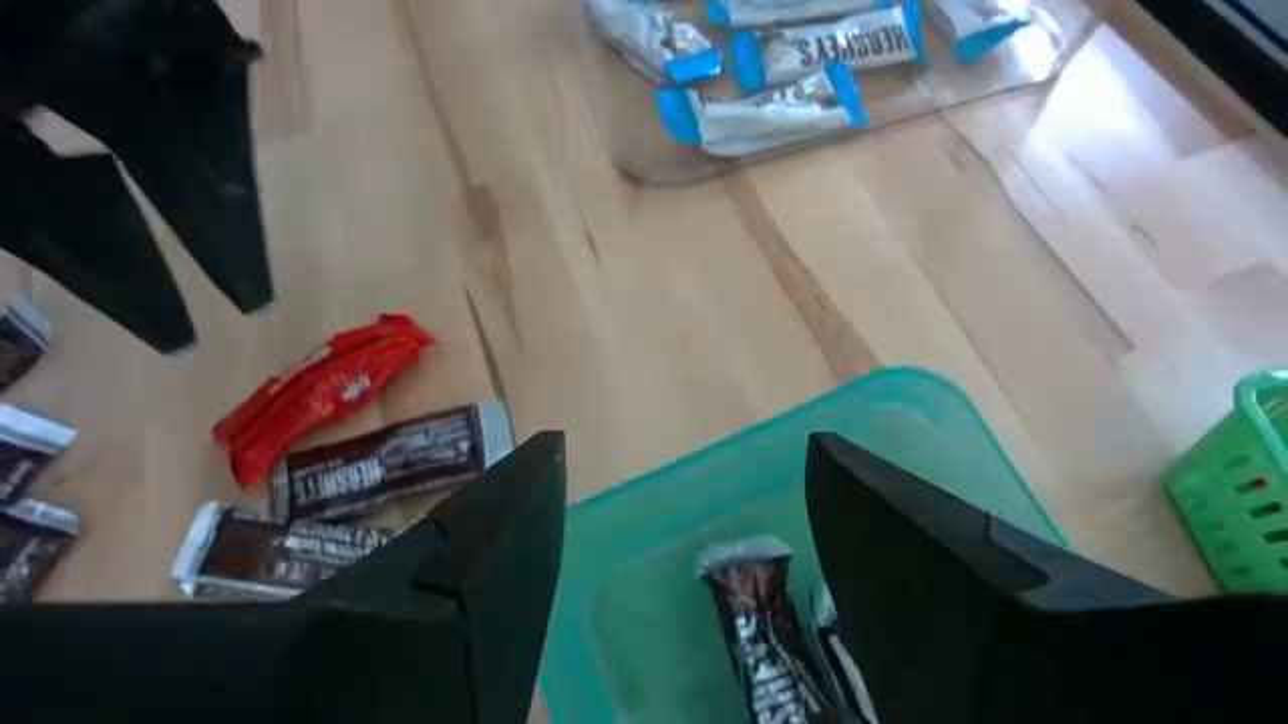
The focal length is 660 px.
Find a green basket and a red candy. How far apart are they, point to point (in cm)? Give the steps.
Green basket: pixel (1228, 481), depth ≈ 18.9 cm
Red candy: pixel (310, 395), depth ≈ 23.1 cm
Difference in the image plane ≈ 29.0 cm
Depth difference = 23.1 − 18.9 = 4.2 cm
Total distance = √(difference in the image plane² + depth difference²) = √(29.0² + 4.2²) = 29.3 cm
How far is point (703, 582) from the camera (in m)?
0.211
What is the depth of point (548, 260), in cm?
27.2
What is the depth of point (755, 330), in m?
0.253
